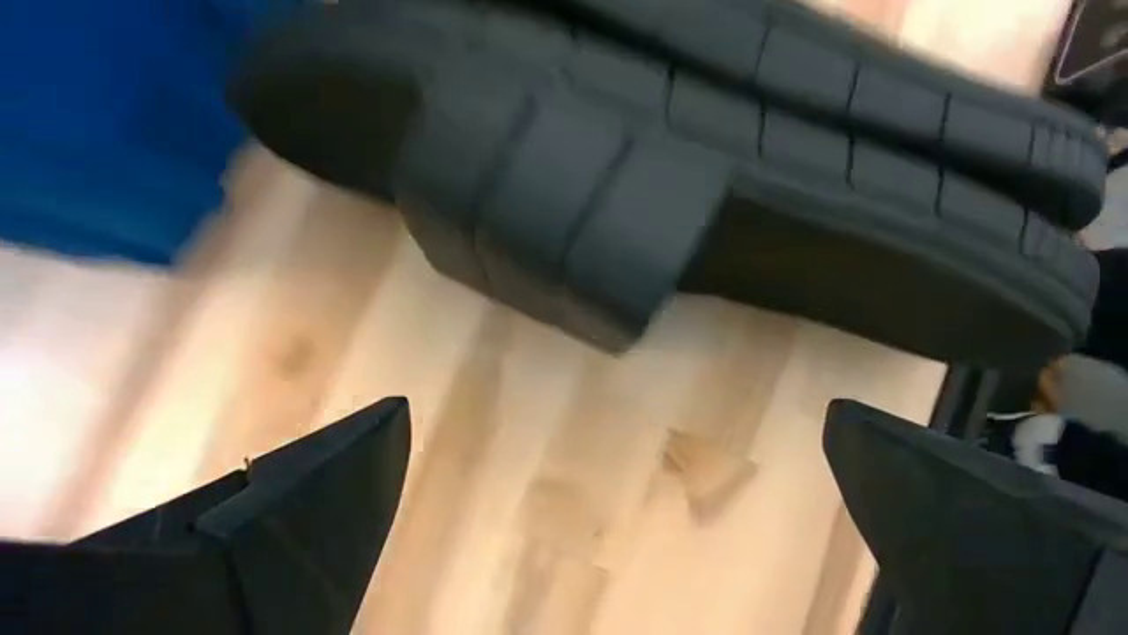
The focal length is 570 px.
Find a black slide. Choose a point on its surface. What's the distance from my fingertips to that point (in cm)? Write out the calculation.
Where the fingertips would meet: at (622, 422), depth: about 11.0 cm
Black slide: at (605, 186), depth: about 14.7 cm
Ahead = object depth - fingertip depth = 14.7 - 11.0 = 3.7 cm
Right of the fingertips: about -0.1 cm
Down from the fingertips: about -5.4 cm
Distance = sqrt(ahead^2 + right^2 + down^2) = sqrt(3.7^2 + (-0.1)^2 + (-5.4)^2) = 6.5 cm
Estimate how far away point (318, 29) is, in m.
0.151
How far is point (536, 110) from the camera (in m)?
0.148
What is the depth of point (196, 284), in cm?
24.1
